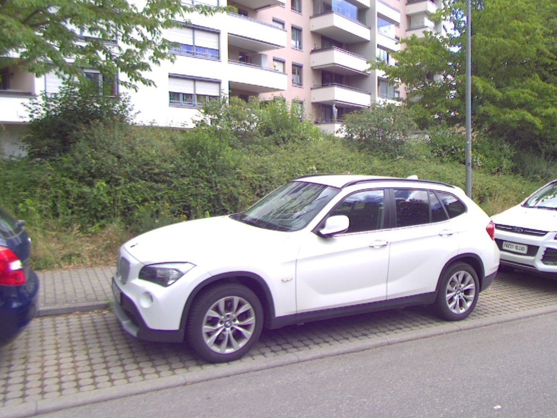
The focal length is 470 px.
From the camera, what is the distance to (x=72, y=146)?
8.44 meters

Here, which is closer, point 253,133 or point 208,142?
point 208,142

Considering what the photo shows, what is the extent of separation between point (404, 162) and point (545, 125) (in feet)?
21.9

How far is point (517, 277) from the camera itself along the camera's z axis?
7.25 meters

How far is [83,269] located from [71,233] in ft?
2.66

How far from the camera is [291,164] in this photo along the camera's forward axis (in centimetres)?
999

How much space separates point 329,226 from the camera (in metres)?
4.36

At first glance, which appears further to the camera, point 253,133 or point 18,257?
point 253,133

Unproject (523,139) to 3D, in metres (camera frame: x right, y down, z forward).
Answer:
(8.98, -2.44, 16.63)

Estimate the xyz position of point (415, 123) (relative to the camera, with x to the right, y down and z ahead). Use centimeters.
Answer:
(425, -255, 1432)

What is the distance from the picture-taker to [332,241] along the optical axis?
14.7 feet

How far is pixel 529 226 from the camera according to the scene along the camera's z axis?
6.60m

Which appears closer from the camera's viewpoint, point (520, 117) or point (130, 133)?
point (130, 133)

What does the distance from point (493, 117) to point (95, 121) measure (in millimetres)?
10978

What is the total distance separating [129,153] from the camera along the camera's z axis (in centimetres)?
834

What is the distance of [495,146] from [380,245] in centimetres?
1098

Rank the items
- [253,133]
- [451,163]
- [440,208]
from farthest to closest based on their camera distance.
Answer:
1. [451,163]
2. [253,133]
3. [440,208]

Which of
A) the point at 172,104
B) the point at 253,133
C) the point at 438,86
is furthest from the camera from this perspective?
the point at 172,104

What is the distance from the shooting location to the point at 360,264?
454 centimetres

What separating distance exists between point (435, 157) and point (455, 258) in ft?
28.0

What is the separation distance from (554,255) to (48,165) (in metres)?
8.10

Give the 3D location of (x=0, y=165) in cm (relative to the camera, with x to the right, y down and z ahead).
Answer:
(-457, -69, 805)

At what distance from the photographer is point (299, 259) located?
4.27 metres
